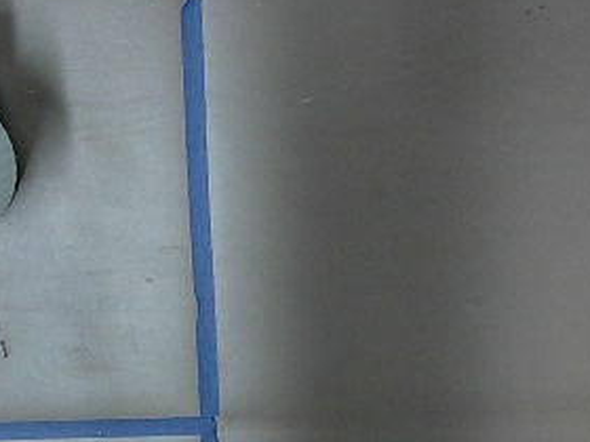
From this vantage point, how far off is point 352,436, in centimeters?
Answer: Roughly 49.9 centimeters
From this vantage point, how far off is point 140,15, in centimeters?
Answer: Roughly 44.2 centimeters
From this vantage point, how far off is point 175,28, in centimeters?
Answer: Roughly 44.4 centimeters
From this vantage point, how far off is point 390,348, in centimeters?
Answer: Roughly 48.7 centimeters
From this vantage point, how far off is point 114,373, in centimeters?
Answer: Roughly 48.8 centimeters
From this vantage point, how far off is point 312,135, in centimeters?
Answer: Roughly 45.8 centimeters
